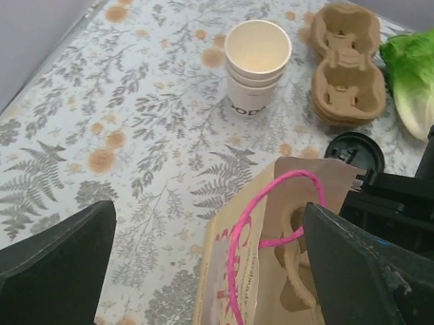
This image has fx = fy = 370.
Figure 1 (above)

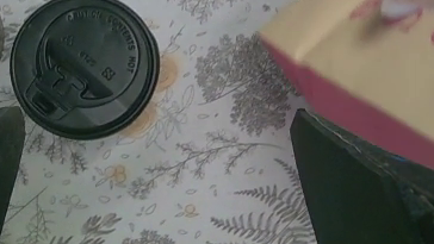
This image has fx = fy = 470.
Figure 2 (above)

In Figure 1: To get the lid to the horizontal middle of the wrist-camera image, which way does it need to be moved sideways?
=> Left
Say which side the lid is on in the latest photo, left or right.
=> Left
